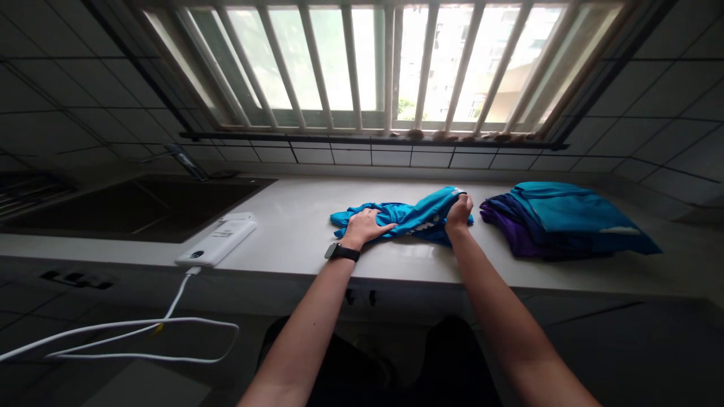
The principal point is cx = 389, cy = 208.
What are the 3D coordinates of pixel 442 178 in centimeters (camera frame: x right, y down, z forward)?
(23.4, -17.5, 77.9)

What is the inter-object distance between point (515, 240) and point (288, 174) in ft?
2.76

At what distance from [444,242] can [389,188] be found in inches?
14.25

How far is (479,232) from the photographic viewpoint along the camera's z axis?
1.480ft

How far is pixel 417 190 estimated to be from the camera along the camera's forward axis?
67.7 centimetres

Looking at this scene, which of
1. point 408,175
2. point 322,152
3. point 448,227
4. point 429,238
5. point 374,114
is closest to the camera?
point 448,227

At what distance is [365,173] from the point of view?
74.2cm

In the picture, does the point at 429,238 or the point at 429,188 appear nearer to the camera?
the point at 429,238

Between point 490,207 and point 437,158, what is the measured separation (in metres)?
0.32

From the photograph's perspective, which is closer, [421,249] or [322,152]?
[421,249]

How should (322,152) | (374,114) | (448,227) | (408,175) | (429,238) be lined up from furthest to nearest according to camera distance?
(408,175)
(322,152)
(374,114)
(429,238)
(448,227)

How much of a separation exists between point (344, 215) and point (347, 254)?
0.17 meters

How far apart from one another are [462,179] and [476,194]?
18.2 centimetres

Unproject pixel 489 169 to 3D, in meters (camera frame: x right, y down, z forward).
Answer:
(0.391, -0.202, 0.695)

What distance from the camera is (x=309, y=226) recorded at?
1.495ft

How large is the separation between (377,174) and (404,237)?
43.9 cm

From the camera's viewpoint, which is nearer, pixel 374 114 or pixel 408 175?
pixel 374 114

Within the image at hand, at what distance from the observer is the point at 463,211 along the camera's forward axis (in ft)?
1.17

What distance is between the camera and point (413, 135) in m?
0.60

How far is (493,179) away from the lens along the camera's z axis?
758 millimetres

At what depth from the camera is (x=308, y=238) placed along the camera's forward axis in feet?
1.39

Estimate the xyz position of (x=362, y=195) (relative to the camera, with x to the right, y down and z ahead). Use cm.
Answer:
(-9.2, -6.1, 61.8)

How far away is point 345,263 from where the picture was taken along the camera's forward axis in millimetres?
314
